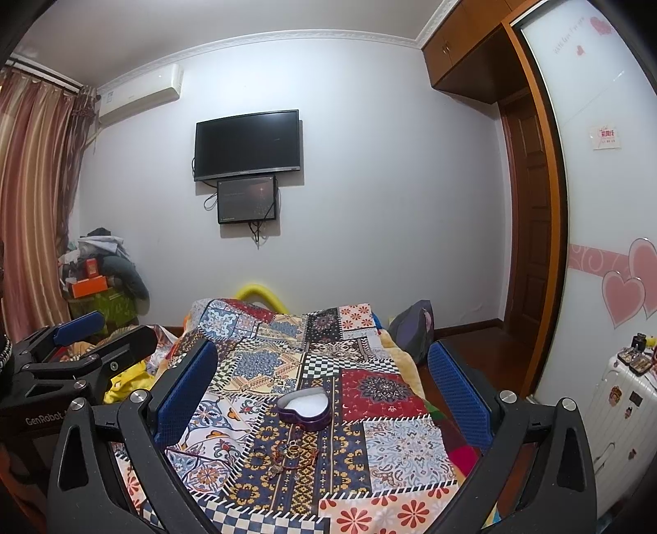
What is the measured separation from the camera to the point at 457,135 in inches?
62.84

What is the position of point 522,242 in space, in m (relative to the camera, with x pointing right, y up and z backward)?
(1.623, 0.232, -1.560)

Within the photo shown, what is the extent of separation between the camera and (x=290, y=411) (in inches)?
15.54

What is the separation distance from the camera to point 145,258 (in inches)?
63.94

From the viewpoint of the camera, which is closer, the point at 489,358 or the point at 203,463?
the point at 203,463

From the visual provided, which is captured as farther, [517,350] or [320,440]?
[517,350]

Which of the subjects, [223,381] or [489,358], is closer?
[223,381]

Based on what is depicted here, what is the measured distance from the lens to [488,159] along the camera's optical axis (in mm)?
1643

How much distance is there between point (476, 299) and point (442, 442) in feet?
6.327

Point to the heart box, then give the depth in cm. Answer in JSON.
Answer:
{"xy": [304, 408], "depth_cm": 40.4}

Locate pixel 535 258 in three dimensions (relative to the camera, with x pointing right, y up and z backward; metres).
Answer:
(1.627, 0.100, -1.405)

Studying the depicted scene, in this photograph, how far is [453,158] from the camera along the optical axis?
1630 millimetres

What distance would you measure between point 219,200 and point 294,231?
0.546 meters

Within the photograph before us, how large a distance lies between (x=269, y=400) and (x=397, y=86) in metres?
2.099

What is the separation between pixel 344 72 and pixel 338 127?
1.672 ft

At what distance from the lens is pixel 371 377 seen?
0.529 m

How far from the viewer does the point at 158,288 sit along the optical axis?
65.96 inches

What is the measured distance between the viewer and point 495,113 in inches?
60.55
